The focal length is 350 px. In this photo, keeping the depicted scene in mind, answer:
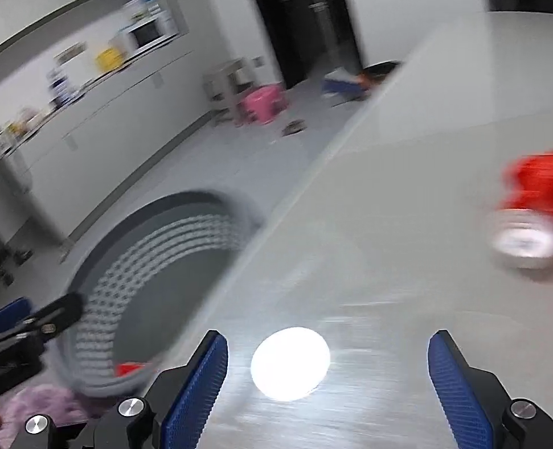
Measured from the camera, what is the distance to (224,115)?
109.04 inches

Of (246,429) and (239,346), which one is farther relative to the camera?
(239,346)

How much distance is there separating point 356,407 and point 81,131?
8.297 ft

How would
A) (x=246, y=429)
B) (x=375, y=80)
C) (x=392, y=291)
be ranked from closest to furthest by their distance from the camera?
1. (x=246, y=429)
2. (x=392, y=291)
3. (x=375, y=80)

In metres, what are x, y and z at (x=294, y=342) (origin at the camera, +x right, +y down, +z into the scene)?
(0.009, 0.064, 0.184)

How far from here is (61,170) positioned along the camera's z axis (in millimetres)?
2052

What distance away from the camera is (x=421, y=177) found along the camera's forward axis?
0.251 metres

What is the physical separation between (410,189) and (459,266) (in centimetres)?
8.2

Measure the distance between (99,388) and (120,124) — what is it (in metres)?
2.482

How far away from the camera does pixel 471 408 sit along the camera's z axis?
0.221ft

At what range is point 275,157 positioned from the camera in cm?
198.9

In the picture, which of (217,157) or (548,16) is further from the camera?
(217,157)

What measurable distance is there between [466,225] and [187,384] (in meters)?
0.190

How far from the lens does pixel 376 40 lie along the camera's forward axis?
6.969 ft

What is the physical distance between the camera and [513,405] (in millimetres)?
60

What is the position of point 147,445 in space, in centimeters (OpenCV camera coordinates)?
(-3.2, 4.9, 6.5)

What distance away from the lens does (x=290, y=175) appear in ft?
5.873

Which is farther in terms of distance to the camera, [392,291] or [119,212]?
[119,212]

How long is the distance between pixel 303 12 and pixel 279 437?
11.116 feet

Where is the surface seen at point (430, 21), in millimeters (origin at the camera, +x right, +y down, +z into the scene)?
(909, -1325, 1800)

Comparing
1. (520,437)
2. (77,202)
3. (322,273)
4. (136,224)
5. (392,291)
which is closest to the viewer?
(520,437)

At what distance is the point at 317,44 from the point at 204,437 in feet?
11.478

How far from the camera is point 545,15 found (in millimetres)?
587
